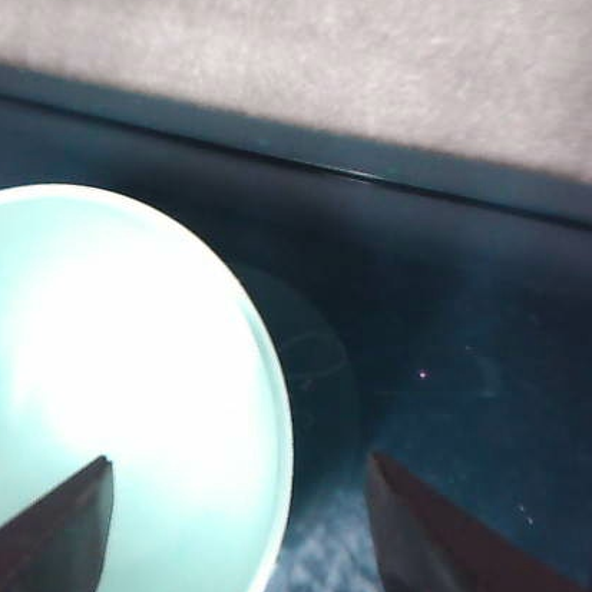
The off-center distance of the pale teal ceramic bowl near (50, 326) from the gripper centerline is 5.6 cm left.
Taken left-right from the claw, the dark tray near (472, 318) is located 6.3 cm right.
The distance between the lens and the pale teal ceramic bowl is 19.4 cm.
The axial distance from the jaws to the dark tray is 5.9 cm.
